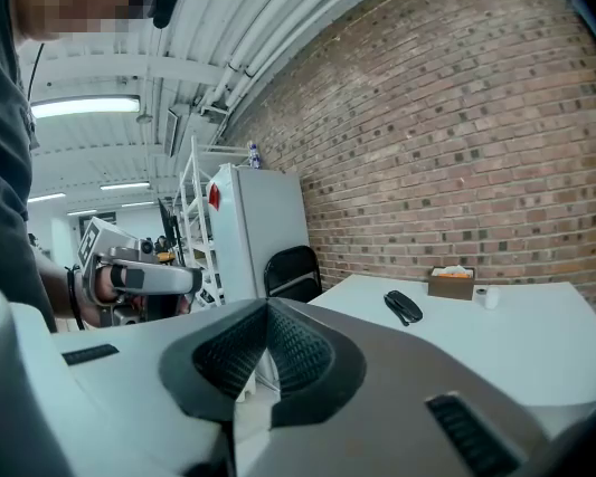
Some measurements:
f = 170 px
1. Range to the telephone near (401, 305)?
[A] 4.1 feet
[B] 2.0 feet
[B] 2.0 feet
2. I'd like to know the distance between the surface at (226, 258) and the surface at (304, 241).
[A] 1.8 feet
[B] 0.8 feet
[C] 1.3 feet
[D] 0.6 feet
[A] 1.8 feet
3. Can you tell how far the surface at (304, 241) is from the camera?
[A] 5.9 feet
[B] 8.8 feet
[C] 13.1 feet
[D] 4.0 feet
[D] 4.0 feet
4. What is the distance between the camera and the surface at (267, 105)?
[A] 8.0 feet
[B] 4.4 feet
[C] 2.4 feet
[B] 4.4 feet
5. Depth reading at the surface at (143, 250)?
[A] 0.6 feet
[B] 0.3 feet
[A] 0.6 feet
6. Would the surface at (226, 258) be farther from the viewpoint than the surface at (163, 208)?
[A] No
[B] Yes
[A] No
